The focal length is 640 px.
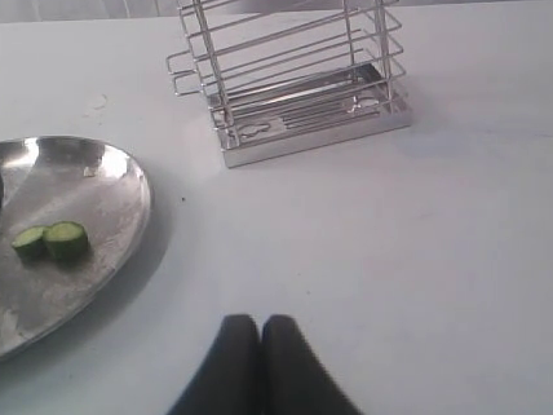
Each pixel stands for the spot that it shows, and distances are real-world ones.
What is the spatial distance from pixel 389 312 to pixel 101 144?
279mm

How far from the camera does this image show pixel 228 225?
1.388 feet

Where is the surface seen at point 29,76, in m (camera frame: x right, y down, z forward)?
(-0.282, -0.149, 0.715)

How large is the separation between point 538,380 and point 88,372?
0.221m

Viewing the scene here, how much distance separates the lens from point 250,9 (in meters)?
0.821

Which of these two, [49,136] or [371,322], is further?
[49,136]

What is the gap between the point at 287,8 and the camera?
2.594 feet

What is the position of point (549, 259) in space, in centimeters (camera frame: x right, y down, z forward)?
(14.9, 2.8, 35.8)

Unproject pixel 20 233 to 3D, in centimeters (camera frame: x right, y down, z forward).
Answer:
(-18.3, 1.8, 45.0)

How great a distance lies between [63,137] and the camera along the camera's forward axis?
526 mm

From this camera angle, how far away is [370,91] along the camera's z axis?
20.90 inches

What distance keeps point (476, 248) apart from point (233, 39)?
44.4cm

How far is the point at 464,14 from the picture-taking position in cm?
65.7

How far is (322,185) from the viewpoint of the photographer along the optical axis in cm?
44.4

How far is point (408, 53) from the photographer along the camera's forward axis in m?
0.601

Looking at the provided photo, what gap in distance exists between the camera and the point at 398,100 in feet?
1.677

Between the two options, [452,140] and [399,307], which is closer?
[399,307]

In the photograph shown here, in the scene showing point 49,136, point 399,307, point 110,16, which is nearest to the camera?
point 399,307

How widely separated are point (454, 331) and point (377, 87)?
10.35 inches

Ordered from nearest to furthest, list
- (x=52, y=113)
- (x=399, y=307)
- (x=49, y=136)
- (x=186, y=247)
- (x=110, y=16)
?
(x=399, y=307) < (x=186, y=247) < (x=49, y=136) < (x=52, y=113) < (x=110, y=16)

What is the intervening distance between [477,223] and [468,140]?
0.313 feet

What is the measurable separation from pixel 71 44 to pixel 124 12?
0.516ft
